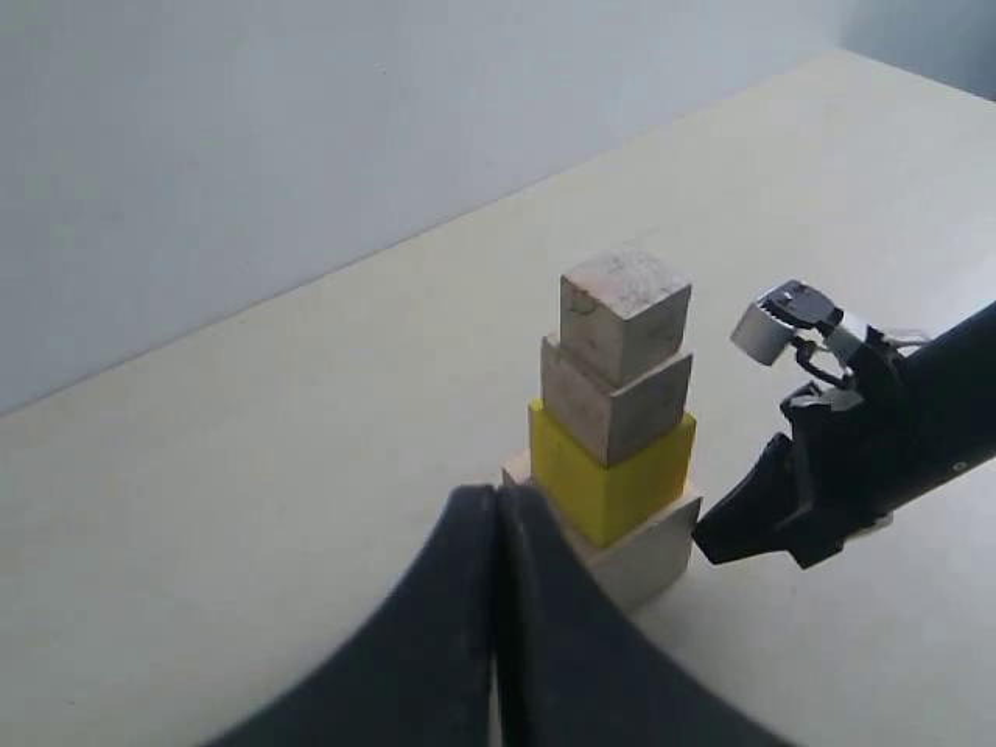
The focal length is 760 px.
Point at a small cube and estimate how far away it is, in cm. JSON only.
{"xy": [624, 302], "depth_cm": 30.8}
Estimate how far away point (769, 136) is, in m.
0.840
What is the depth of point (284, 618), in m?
0.464
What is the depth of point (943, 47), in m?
1.152
